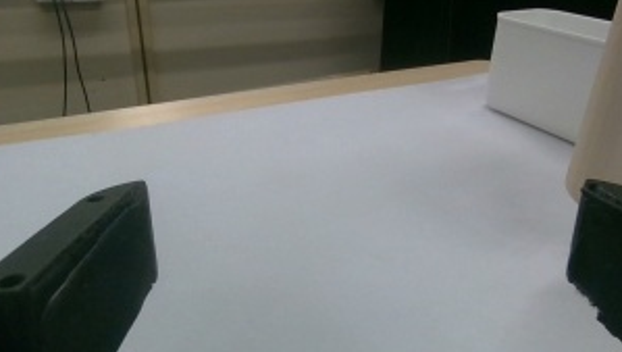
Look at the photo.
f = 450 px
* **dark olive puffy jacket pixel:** dark olive puffy jacket not found
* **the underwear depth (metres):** underwear not found
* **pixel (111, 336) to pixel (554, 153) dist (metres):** 0.400
